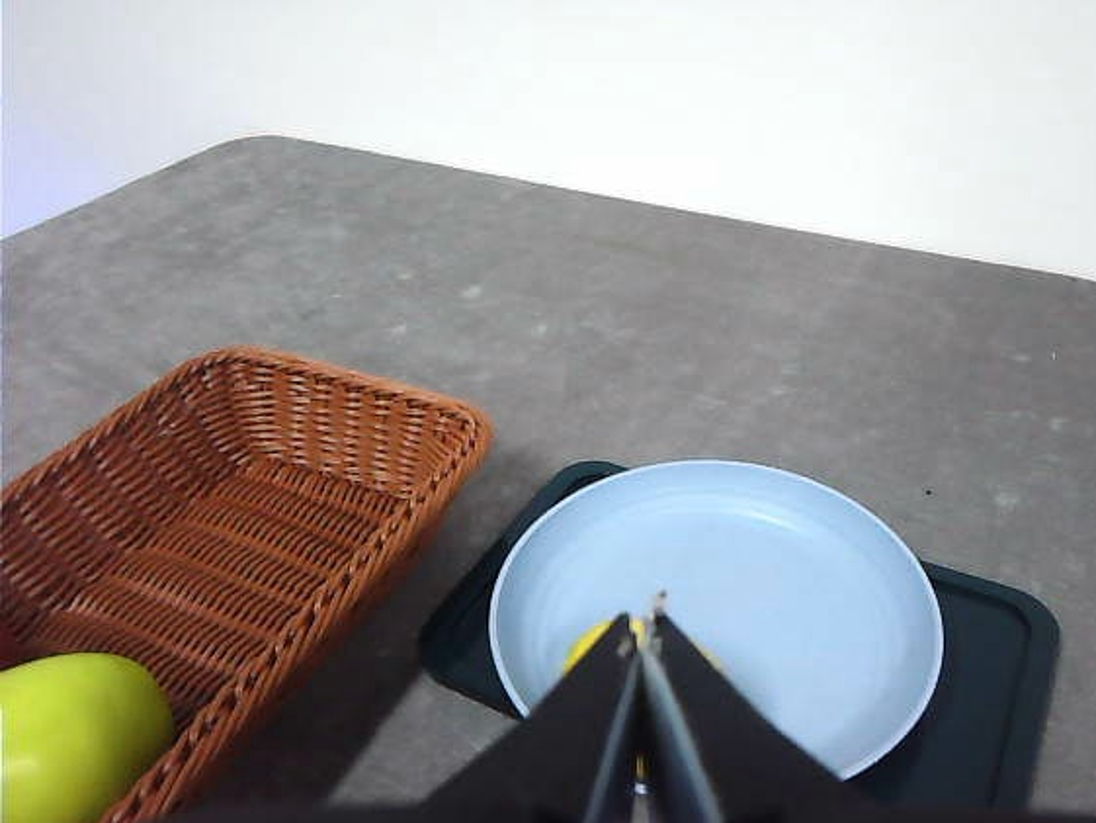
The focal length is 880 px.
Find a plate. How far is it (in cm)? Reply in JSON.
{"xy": [805, 597], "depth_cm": 42.3}
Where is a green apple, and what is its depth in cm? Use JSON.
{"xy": [84, 718], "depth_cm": 30.7}
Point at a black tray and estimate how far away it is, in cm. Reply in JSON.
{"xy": [969, 753], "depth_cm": 36.5}
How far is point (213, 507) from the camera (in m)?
0.487
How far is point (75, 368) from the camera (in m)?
0.615
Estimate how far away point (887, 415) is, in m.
0.550
